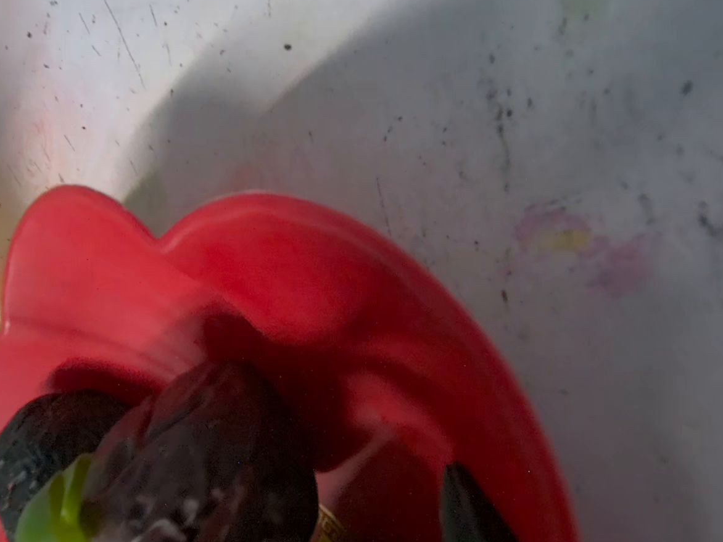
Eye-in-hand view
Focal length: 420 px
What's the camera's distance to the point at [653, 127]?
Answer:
8.3 centimetres
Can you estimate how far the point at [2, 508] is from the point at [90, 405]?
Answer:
3.6 centimetres
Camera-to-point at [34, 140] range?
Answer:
19.9 centimetres
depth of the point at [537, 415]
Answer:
10.3 centimetres
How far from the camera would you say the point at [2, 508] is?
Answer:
12.3 centimetres
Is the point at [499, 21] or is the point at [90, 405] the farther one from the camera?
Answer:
The point at [90, 405]
